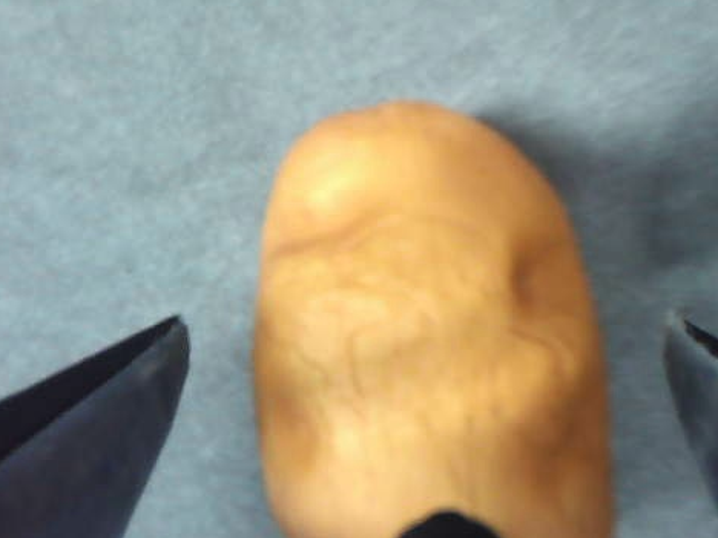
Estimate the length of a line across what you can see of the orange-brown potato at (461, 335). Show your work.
Actual size ≈ 5.4 cm
Edge pixels: (253, 335), (599, 335)
Apparent size = 599 - 253 = 346 px
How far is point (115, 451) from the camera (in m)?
0.102
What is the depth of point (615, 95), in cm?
15.2
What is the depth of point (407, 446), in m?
0.090
